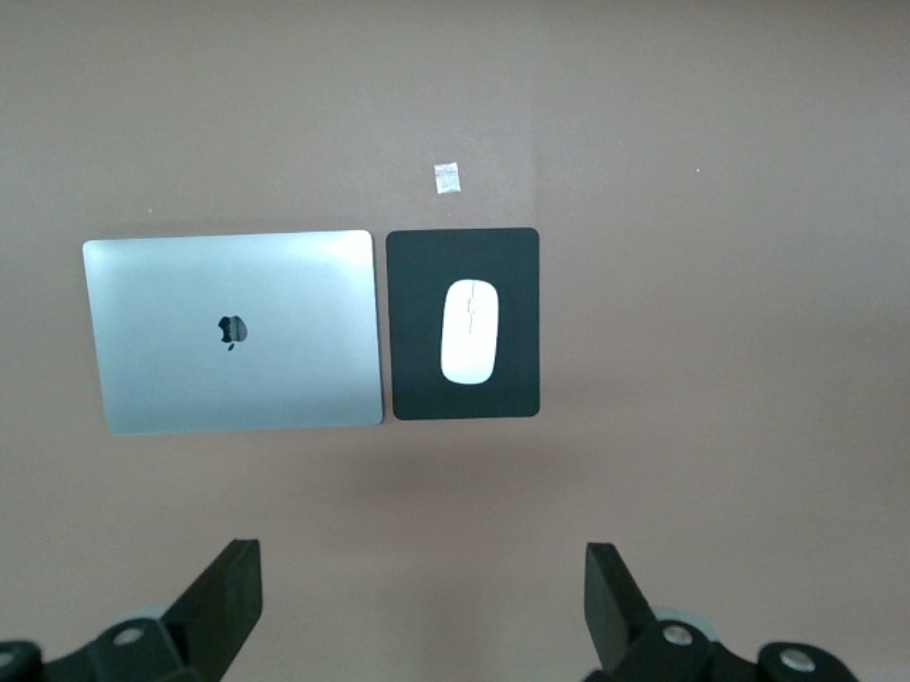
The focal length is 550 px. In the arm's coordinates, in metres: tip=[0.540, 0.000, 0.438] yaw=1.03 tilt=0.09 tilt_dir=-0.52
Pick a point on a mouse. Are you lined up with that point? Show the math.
Mouse: at (469, 331)
Where the gripper would land: (449, 333)
Offset right in the image ≈ 0.022 m
Offset up in the image ≈ 0.002 m
Image right, in the arm's axes = (cos(yaw), sin(yaw)) = (cos(1.03), sin(1.03)) = (0.515, 0.857)
Image up, in the arm's axes = (-sin(yaw), cos(yaw)) = (-0.857, 0.515)
Move = offset right × image right + offset up × image up = 0.022 × (0.515, 0.857) + 0.002 × (-0.857, 0.515) = (0.010, 0.020) m
New position = tip + move = (0.540, 0.000) + (0.010, 0.020) = (0.550, 0.020) m
Length of the move = √(0.010² + 0.020²) = 0.022 m
Lined up (within 0.02 m)? 0.022 ≥ 0.02, so no
